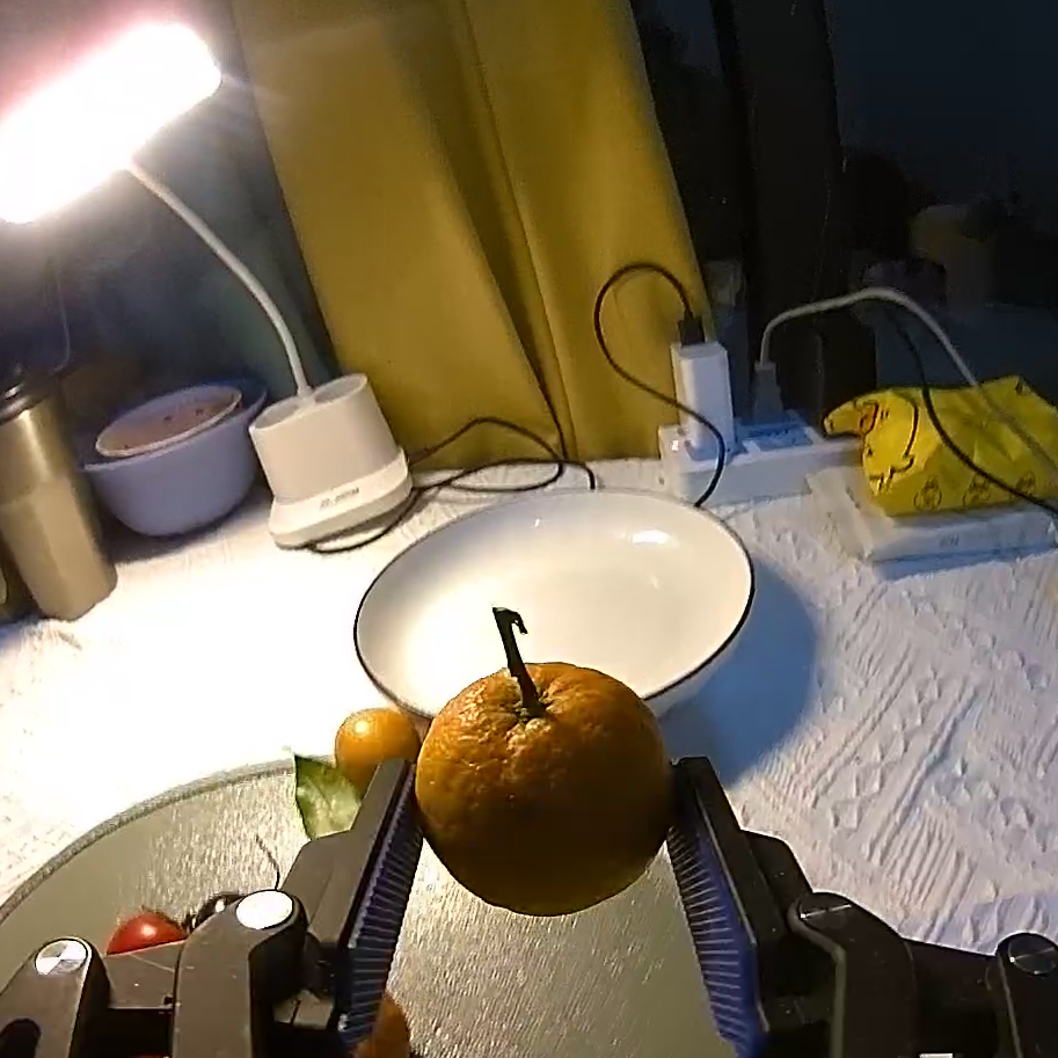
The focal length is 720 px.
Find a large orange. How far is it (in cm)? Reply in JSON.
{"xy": [542, 789], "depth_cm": 9.8}
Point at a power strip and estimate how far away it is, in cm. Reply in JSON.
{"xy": [768, 459], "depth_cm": 39.4}
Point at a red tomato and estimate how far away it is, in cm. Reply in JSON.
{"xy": [131, 931], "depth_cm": 18.4}
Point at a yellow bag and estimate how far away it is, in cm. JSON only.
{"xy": [916, 475], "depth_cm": 30.7}
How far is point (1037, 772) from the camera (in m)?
0.208
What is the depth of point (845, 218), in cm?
40.3
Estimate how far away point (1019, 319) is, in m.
0.426
